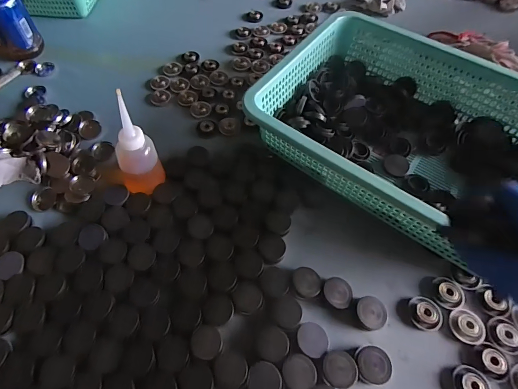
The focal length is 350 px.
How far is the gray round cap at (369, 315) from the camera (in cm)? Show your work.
Edges: (371, 296), (371, 331)
Real span ~ 3.7 cm
Span in pixels = 331 - 296 = 35 px
Depth = focal length * real span / span in pixels = 350 * 3.7 / 35 = 37.0 cm
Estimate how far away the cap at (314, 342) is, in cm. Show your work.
Edges: (312, 322), (312, 359)
Real span ~ 3.8 cm
Span in pixels = 359 - 322 = 37 px
Depth = focal length * real span / span in pixels = 350 * 3.8 / 37 = 35.9 cm
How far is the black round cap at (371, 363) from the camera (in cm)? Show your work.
Edges: (373, 345), (373, 384)
Real span ~ 3.9 cm
Span in pixels = 384 - 345 = 39 px
Depth = focal length * real span / span in pixels = 350 * 3.9 / 39 = 35.0 cm
